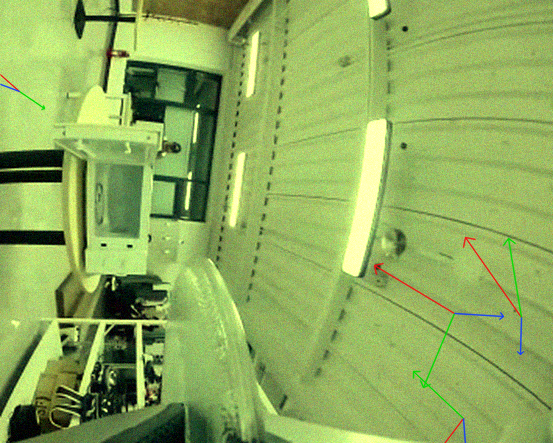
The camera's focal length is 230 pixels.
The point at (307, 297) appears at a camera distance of 2.78 m.
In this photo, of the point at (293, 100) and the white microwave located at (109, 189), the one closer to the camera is the white microwave located at (109, 189).
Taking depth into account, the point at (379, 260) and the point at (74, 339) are 3.27 m apart.
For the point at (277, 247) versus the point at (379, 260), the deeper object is the point at (277, 247).
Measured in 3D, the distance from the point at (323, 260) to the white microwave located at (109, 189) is 2.32 m.
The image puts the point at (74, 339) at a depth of 1.73 m.
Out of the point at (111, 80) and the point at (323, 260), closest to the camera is the point at (323, 260).
